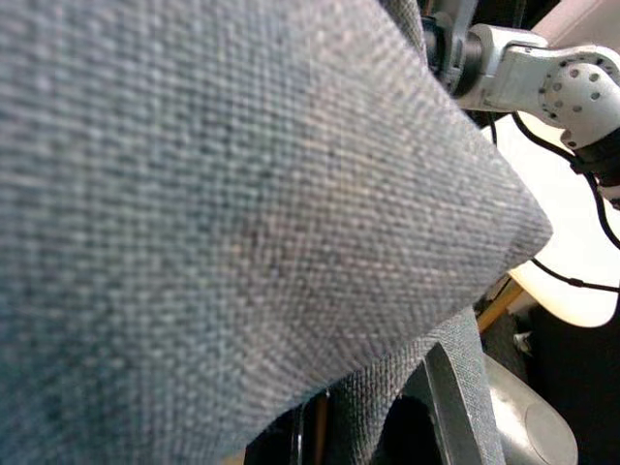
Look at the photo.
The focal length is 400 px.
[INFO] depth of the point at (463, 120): 2.4 in
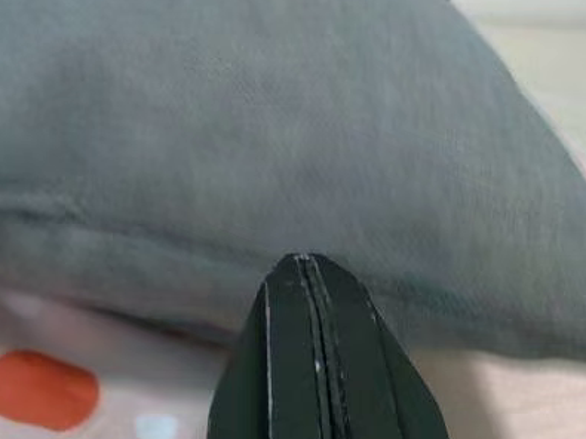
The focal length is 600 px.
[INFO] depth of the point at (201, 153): 4.7 in
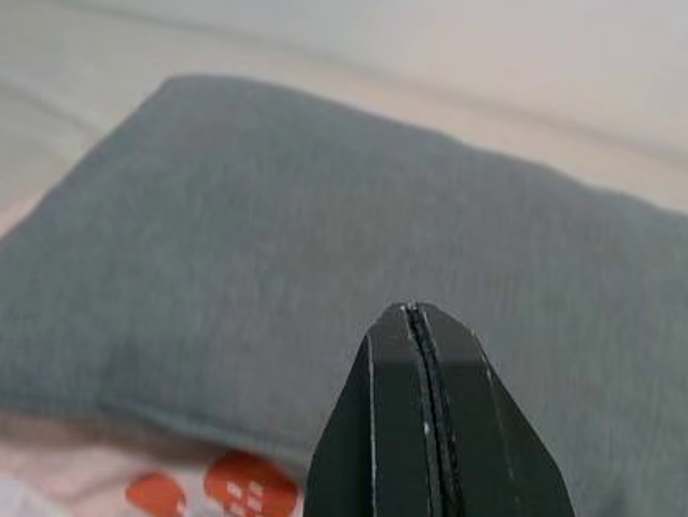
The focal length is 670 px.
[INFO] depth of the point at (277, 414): 10.5 in
